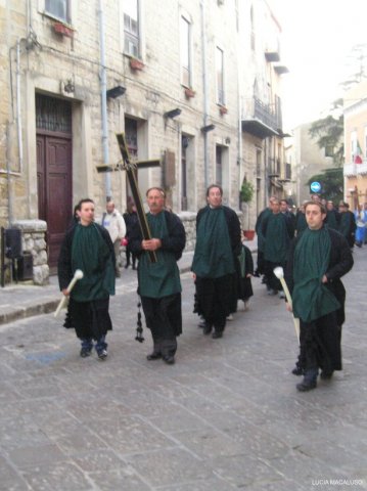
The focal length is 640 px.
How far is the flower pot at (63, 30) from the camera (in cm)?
1211.7
